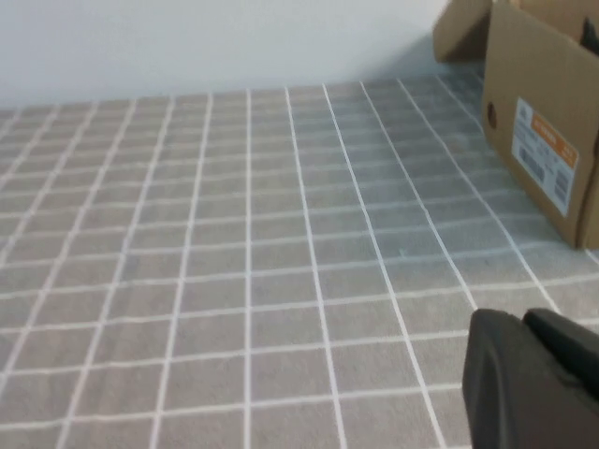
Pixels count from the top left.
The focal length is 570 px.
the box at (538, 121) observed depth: 17.4 inches
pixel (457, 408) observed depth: 11.8 inches
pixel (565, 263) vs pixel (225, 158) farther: pixel (225, 158)
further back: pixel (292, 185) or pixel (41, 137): pixel (41, 137)
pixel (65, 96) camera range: 28.5 inches
